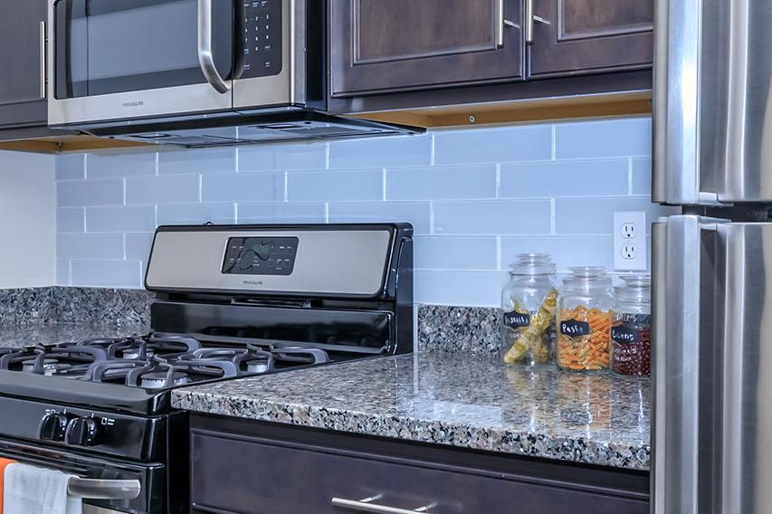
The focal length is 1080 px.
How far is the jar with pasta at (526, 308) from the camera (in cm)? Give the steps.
Endpoints: (529, 252), (529, 363)
Actual size ~ 22.1 cm
Apparent size = 363 - 252 = 111 px
Distance = focal length * actual size / apparent size = 1080 * 22.1 / 111 = 215.0 cm
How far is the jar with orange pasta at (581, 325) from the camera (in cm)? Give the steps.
Endpoints: (588, 267), (582, 370)
Actual size ~ 19.0 cm
Apparent size = sqrt((588 - 582)**2 + (370 - 267)**2) = 103 px
Distance = focal length * actual size / apparent size = 1080 * 19.0 / 103 = 199.2 cm
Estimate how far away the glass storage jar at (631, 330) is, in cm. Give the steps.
Endpoints: (633, 273), (630, 375)
Actual size ~ 18.5 cm
Apparent size = sqrt((633 - 630)**2 + (375 - 273)**2) = 102 px
Distance = focal length * actual size / apparent size = 1080 * 18.5 / 102 = 195.9 cm
